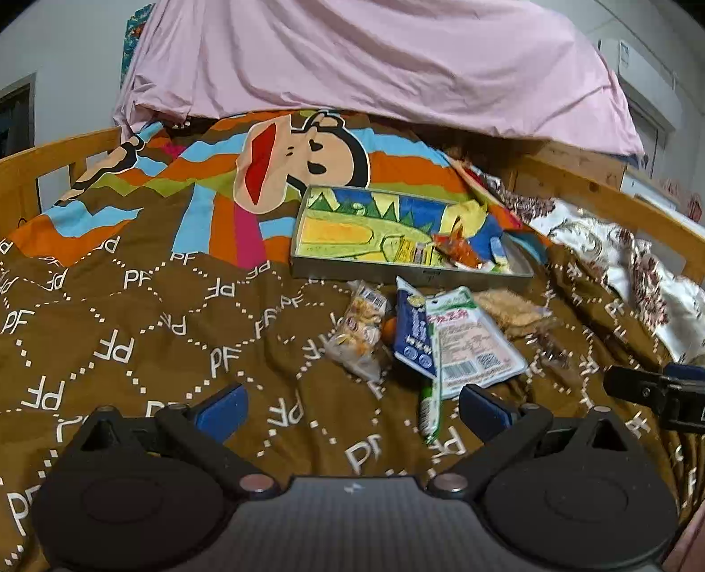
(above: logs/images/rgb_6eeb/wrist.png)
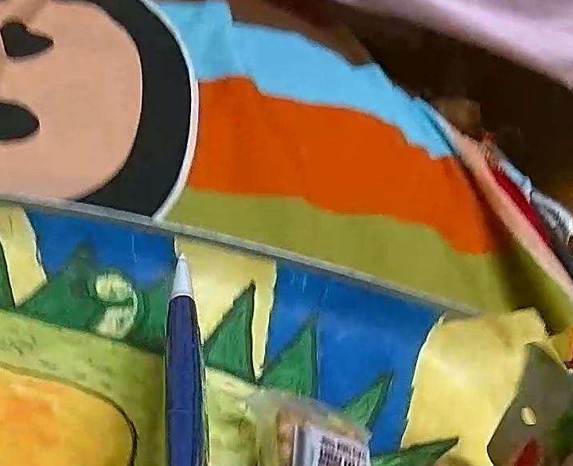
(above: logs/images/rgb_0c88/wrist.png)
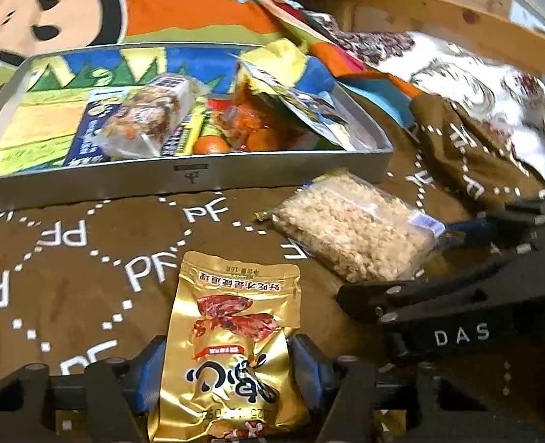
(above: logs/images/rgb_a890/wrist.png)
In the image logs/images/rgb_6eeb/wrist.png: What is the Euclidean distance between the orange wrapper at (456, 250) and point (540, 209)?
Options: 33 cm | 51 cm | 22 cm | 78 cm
33 cm
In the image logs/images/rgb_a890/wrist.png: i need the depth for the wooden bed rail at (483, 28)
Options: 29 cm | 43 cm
43 cm
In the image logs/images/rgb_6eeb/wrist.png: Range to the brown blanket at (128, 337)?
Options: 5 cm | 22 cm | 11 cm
22 cm
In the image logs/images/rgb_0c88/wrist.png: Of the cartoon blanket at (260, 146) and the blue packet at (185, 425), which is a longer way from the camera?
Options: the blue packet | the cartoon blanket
the cartoon blanket
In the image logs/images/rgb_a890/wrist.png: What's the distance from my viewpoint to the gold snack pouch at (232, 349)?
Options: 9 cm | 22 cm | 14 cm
14 cm
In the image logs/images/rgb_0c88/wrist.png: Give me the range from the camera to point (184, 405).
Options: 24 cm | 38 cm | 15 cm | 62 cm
15 cm
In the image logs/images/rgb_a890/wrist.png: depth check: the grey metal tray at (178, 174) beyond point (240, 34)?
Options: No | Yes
No
